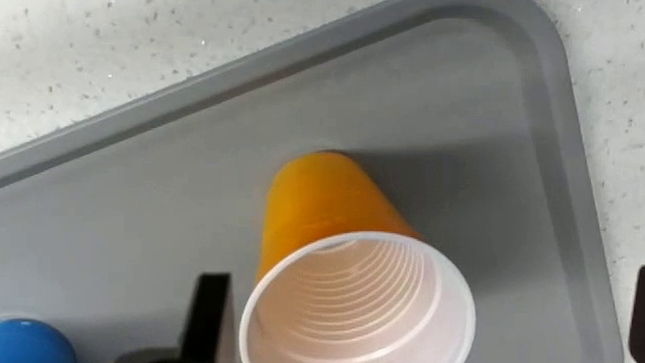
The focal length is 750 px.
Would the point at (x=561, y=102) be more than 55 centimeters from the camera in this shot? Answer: No.
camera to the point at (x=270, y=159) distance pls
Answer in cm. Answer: 37.1
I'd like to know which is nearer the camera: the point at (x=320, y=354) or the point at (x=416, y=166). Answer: point at (x=320, y=354)
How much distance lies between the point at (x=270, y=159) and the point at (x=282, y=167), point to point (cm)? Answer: 0.7
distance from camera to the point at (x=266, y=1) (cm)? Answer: 34.0
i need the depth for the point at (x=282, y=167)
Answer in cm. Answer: 37.3
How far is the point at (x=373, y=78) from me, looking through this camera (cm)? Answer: 36.0
